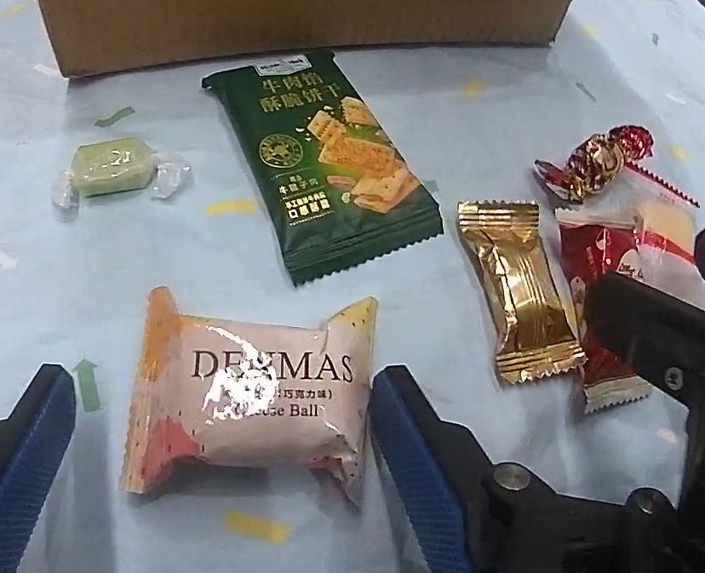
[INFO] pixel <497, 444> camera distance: 14cm.
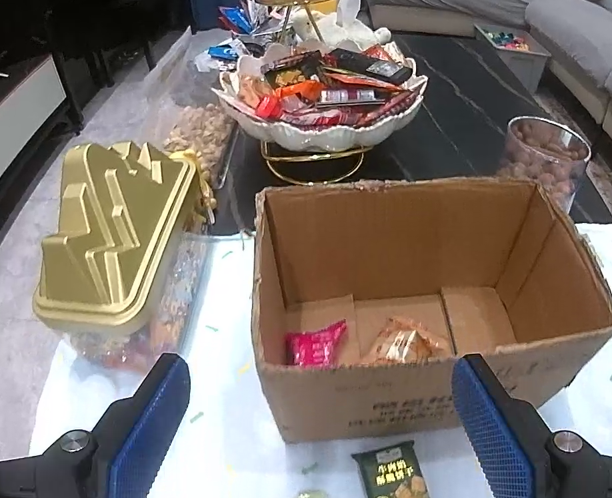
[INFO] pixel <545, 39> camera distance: 133cm.
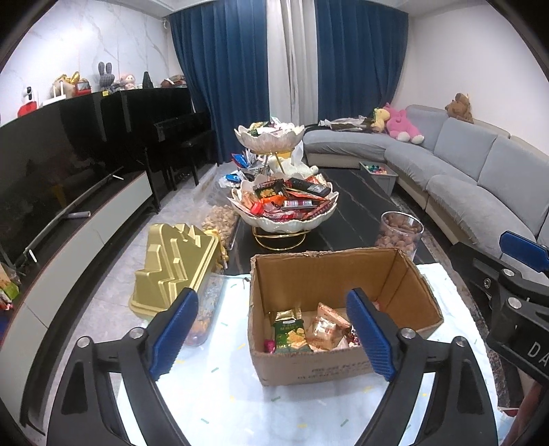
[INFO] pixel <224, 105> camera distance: 216cm.
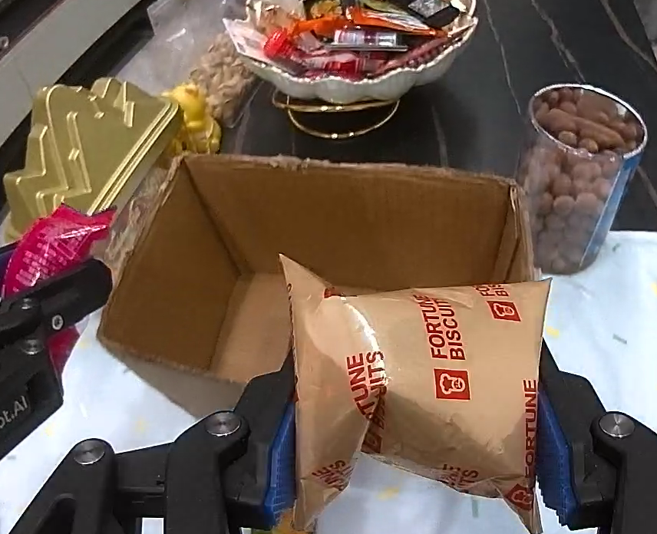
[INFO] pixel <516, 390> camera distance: 8cm.
